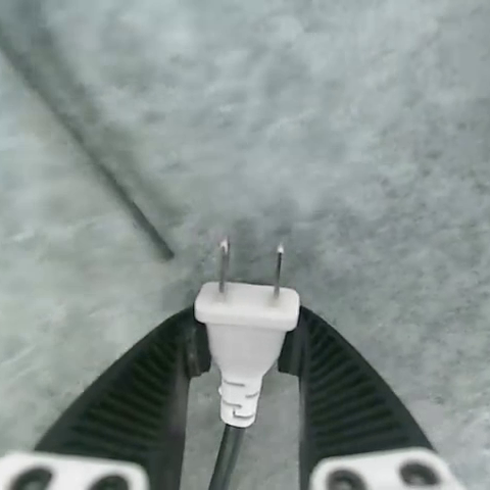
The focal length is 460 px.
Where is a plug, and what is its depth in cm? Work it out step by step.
Pixel: (248, 319)
Endpoints: (195, 308), (281, 346)
Size in the image = sqrt((281 - 195)**2 + (346 - 308)**2) = 94 px
Real size ~ 2.3 cm
Depth = focal length * real size / size in the image = 460 * 2.3 / 94 = 11.3 cm
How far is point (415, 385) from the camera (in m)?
0.140
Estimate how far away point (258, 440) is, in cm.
14.1
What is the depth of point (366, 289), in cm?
12.6
